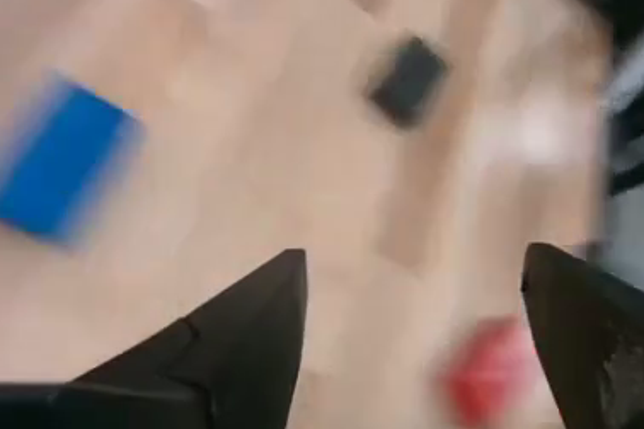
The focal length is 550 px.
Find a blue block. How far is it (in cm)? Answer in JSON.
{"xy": [53, 159], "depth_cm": 22.0}
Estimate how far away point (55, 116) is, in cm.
22.6
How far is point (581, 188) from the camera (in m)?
0.472
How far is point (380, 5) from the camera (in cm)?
39.7
